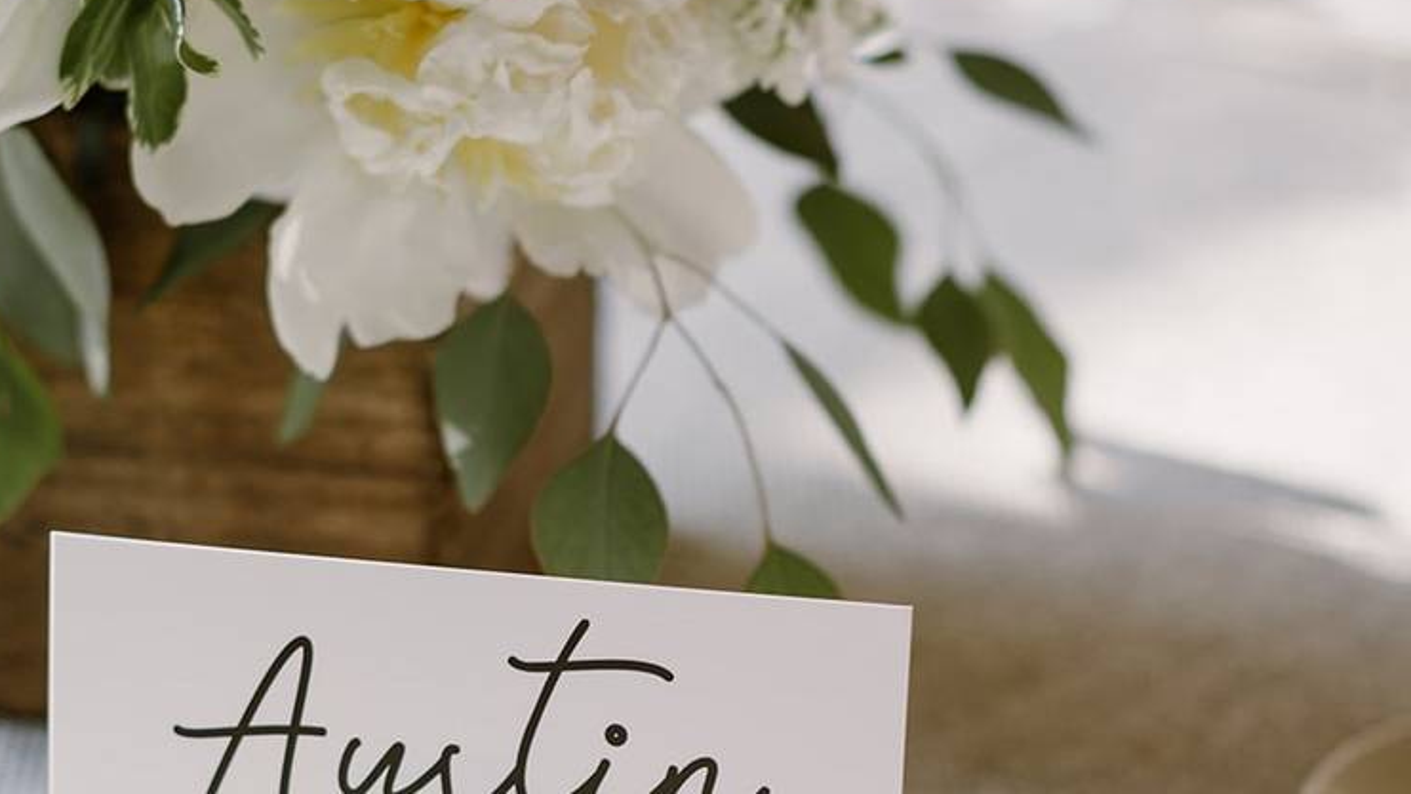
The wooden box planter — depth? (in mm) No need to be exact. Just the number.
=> 561
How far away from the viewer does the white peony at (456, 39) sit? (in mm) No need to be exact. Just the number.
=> 455
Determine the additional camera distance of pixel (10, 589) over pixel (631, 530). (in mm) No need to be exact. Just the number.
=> 93
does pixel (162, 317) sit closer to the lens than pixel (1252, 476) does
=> Yep.
